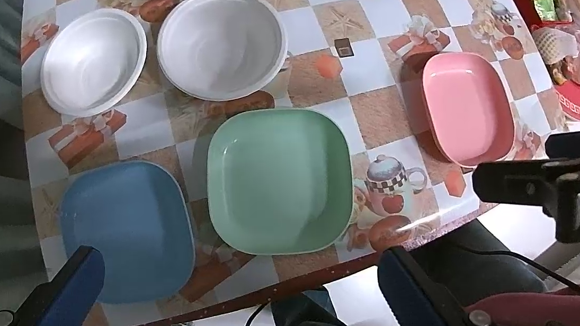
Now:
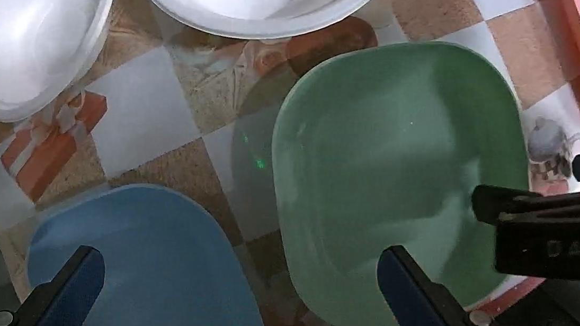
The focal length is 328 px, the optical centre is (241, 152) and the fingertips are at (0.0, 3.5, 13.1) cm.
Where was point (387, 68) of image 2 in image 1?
[274, 120]
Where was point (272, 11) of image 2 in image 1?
[219, 85]
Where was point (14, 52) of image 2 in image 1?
[73, 74]
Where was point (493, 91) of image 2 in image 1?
[334, 137]
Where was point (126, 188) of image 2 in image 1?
[132, 164]
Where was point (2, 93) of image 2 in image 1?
[62, 99]
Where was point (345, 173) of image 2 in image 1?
[245, 172]
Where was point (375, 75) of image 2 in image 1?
[267, 123]
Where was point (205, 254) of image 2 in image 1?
[169, 204]
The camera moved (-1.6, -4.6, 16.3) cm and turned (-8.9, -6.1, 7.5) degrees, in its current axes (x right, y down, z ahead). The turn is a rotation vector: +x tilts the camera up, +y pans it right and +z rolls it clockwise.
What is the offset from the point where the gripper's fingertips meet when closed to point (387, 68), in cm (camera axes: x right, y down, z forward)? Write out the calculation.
Match in image 1: (274, 120)
Lens distortion: too large to triangulate
Depth by eye ~ 15.1 cm
Right of the camera ~ 7.4 cm
Down from the camera ~ -4.3 cm
Offset = (right, down, depth) - fingertips = (7.4, -4.3, 15.1) - (0.0, 3.5, 13.1) = (7.4, -7.8, 2.0) cm
Between the fingers? no
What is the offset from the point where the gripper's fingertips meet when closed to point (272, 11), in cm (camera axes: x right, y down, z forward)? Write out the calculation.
Match in image 1: (219, 85)
Lens distortion: too large to triangulate
Depth by eye ~ 16.3 cm
Right of the camera ~ 1.7 cm
Down from the camera ~ -7.6 cm
Offset = (right, down, depth) - fingertips = (1.7, -7.6, 16.3) - (0.0, 3.5, 13.1) = (1.7, -11.1, 3.2) cm
Between the fingers? no
